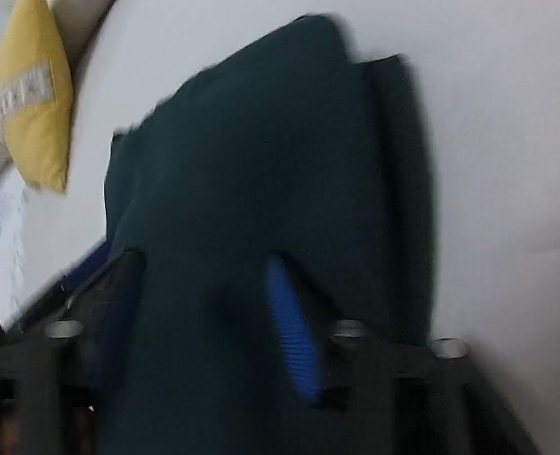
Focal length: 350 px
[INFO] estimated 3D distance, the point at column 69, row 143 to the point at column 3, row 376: 60.3cm
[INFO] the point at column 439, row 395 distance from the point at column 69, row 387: 8.2cm
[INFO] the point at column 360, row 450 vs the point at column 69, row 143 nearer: The point at column 360, row 450
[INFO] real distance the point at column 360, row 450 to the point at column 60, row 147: 63.8cm
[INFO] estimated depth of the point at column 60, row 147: 52.0cm
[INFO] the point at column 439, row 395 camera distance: 7.1cm
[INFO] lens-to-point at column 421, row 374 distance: 7.8cm
